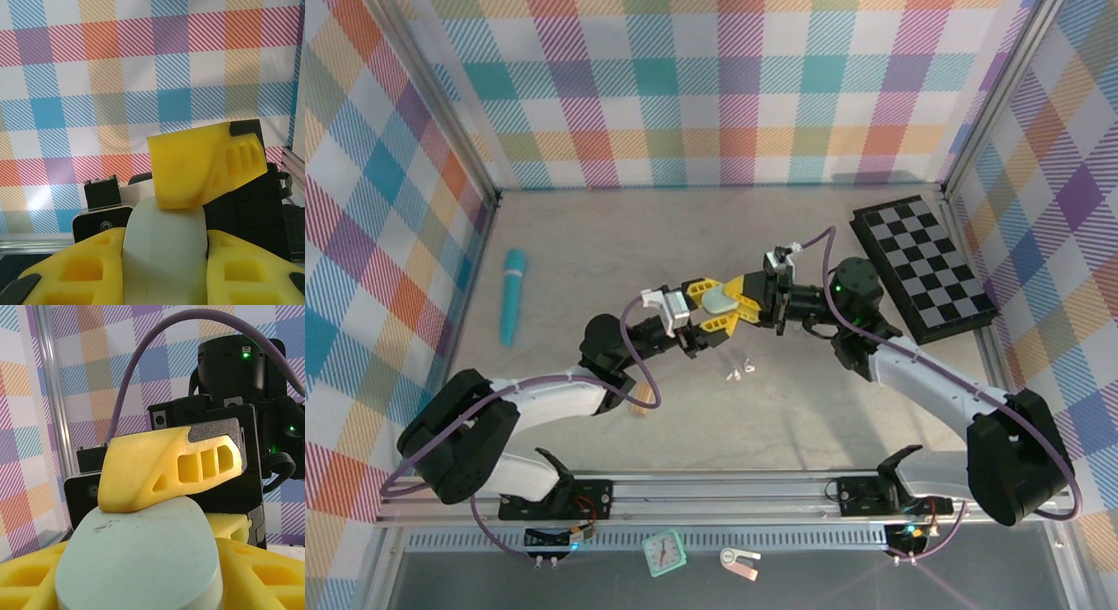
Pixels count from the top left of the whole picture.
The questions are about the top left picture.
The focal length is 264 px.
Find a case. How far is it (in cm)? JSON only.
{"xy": [163, 251], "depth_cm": 7.9}
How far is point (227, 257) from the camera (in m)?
0.070
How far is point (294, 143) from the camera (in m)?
0.653
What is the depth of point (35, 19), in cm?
65.0
